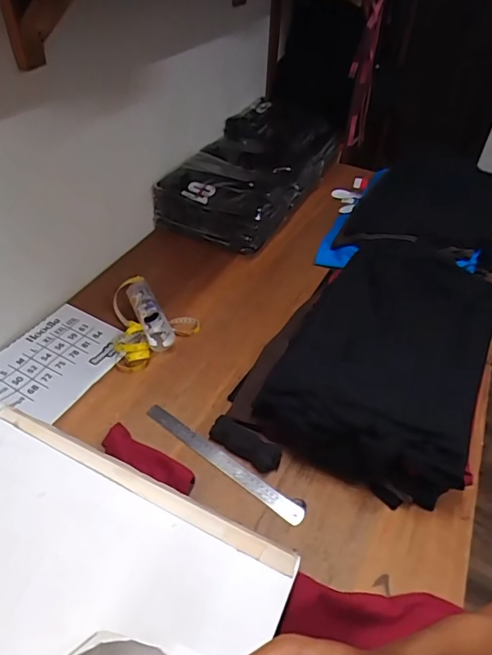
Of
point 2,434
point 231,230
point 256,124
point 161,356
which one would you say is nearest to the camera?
point 2,434

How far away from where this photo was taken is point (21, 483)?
55.4 centimetres

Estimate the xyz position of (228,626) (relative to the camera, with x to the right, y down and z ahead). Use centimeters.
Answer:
(-1.8, 30.8, 48.0)

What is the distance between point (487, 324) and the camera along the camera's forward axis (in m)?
0.99

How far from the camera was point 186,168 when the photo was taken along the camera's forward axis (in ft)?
4.00

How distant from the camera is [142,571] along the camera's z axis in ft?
1.67

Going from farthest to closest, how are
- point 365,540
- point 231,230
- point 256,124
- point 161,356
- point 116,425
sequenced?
1. point 256,124
2. point 231,230
3. point 161,356
4. point 116,425
5. point 365,540

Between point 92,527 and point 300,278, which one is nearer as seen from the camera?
point 92,527

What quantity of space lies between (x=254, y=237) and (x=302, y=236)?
17.8 cm

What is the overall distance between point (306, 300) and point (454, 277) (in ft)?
1.07

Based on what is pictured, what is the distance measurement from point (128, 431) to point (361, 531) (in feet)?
1.36

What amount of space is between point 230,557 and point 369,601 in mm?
239

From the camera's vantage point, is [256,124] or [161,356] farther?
[256,124]

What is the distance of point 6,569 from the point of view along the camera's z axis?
0.49 m

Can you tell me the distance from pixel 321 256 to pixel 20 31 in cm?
77.7

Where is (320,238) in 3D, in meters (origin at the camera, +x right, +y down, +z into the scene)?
(0.208, -0.249, 1.309)

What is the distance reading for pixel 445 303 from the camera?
978 mm

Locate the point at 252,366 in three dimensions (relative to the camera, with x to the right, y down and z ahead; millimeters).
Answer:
(14, 78, 936)

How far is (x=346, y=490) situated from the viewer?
0.77m

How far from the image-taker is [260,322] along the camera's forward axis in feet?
3.37

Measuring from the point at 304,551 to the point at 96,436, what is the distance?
0.39 metres

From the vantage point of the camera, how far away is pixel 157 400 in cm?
88.8
